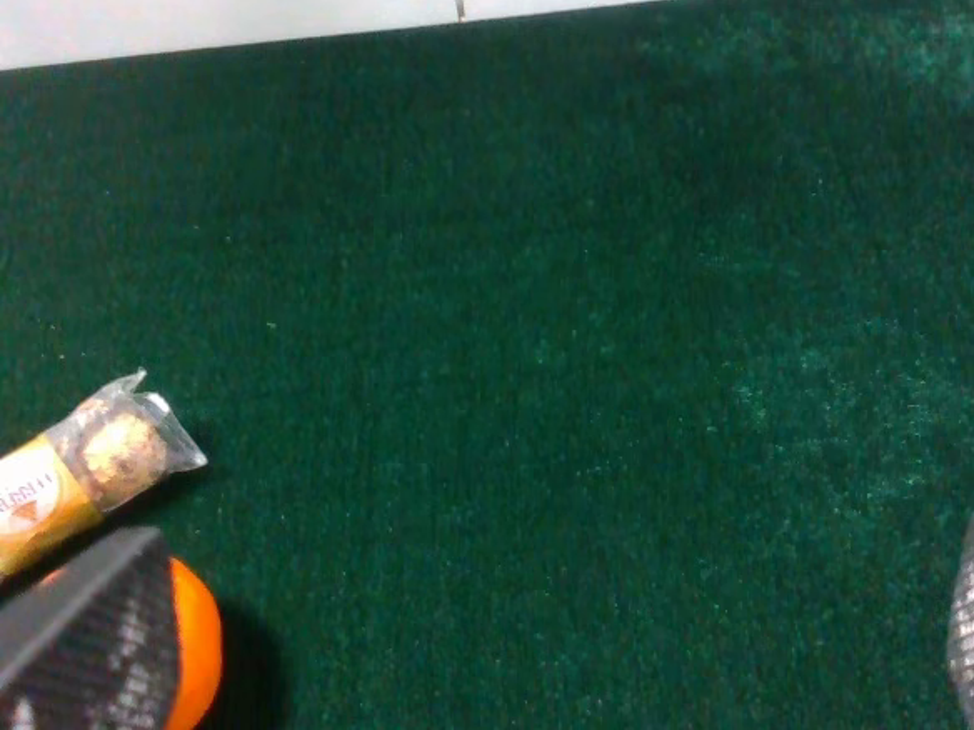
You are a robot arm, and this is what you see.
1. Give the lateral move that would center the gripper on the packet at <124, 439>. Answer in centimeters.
17cm left
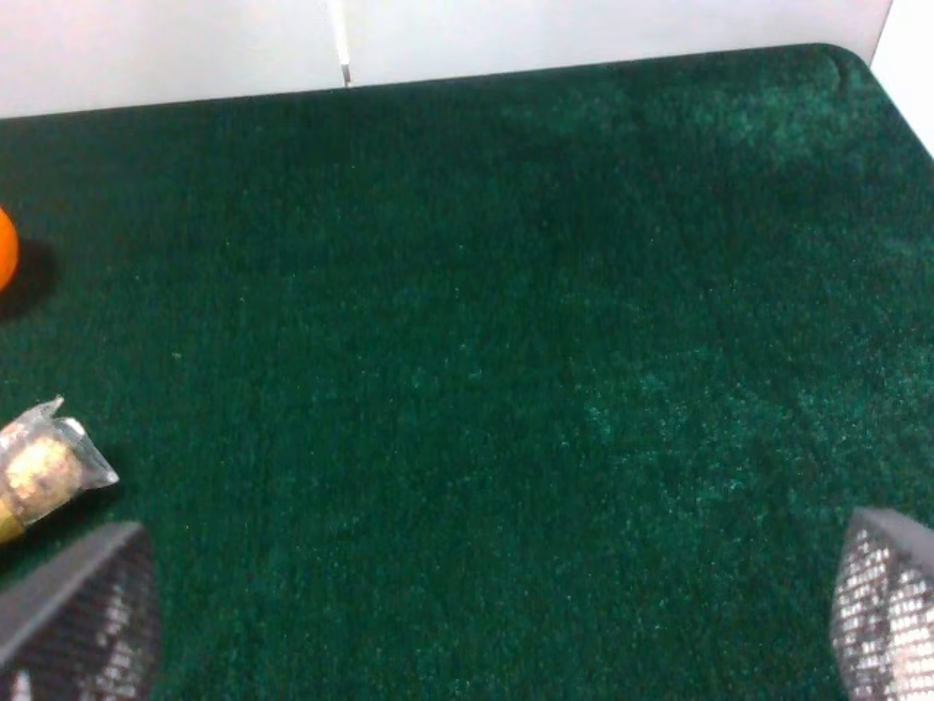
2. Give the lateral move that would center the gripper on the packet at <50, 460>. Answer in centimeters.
20cm left
